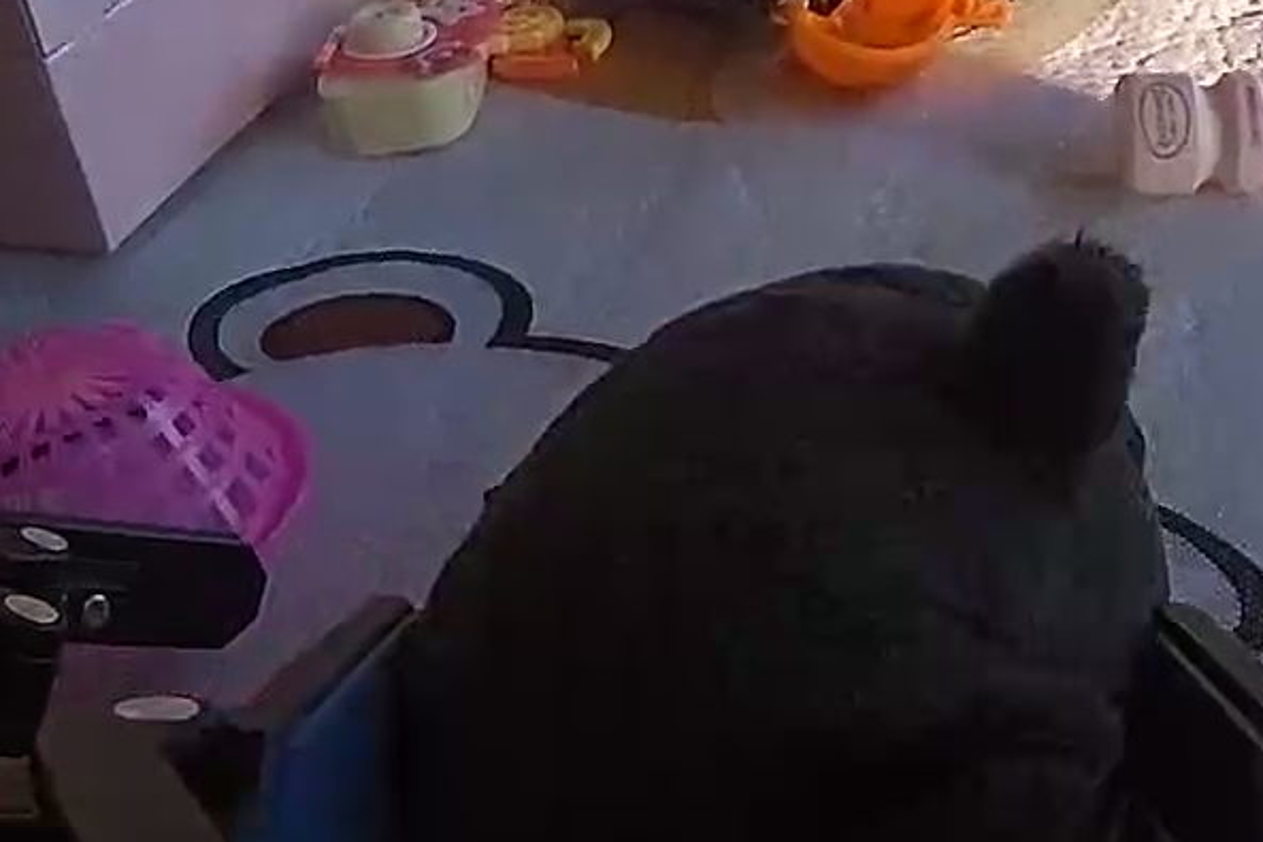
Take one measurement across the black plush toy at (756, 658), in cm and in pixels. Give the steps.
Actual span ≈ 5.4 cm
Edge pixels: (399, 658), (1140, 658)
Span in the image = 1140 − 399 = 741 px
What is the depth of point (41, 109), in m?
0.328
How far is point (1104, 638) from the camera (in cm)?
10.9
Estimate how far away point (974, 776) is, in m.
0.098
